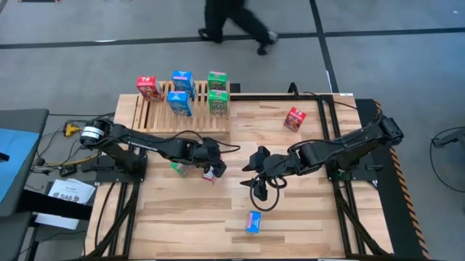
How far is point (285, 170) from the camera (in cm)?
61.5
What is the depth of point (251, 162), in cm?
70.5
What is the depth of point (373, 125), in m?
0.637
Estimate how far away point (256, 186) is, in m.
0.698
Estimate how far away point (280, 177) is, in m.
0.712
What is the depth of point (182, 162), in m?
0.751
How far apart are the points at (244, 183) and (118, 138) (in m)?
0.408
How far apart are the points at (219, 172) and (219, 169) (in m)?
0.013
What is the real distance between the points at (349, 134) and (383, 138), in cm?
9.0
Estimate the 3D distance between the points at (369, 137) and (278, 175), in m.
0.273
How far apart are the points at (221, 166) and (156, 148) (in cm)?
25.1
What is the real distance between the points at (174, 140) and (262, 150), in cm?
29.0
